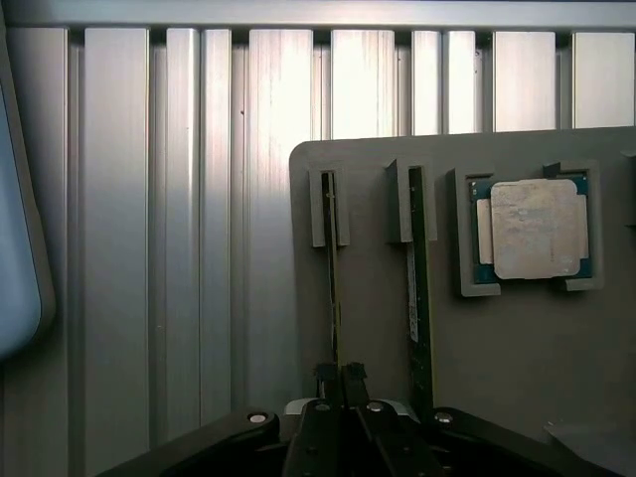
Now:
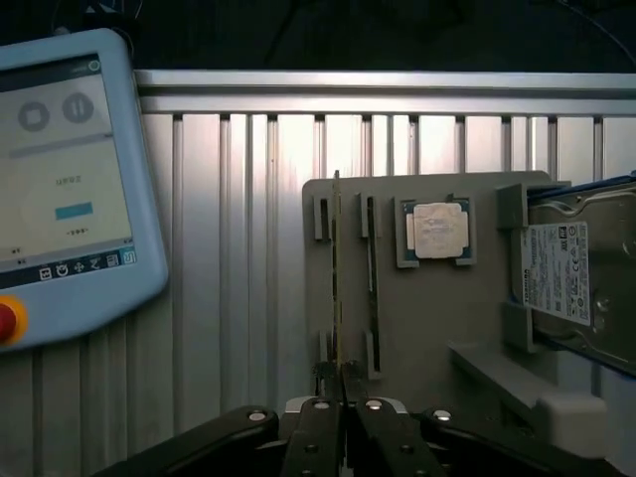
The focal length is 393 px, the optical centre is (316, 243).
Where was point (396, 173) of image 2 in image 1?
[453, 130]
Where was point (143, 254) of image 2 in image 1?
out of view
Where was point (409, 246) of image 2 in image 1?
[483, 258]
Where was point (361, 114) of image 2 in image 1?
[393, 30]
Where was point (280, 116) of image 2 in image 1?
[254, 33]
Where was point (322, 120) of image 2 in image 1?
[326, 41]
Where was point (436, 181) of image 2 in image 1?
[528, 142]
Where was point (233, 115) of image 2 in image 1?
[171, 31]
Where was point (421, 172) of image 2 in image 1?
[498, 129]
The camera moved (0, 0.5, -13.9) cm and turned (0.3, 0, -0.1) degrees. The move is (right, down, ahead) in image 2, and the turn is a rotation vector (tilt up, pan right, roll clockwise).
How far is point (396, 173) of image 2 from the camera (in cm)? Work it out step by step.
Same point in image 1: (453, 130)
Lens distortion: small
With the camera's turn undone = (453, 130) rotated by (-0.3, 0, 0.1) degrees = (453, 132)
Parallax in x = 453 - 396 = 57 px
Pixels from centre = 453 - 316 = 137 px
Depth = (focal length * move right - pixels from centre * move ahead) / parallax = (393 * 0 - 137 * (-13.9)) / 57 = (0 - (-1904.3)) / 57 = 1904.3 / 57 = 33.4 cm
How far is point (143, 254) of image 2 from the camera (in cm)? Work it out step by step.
Same point in image 1: out of view, so can't triangulate
Estimated depth: about 29.1 cm
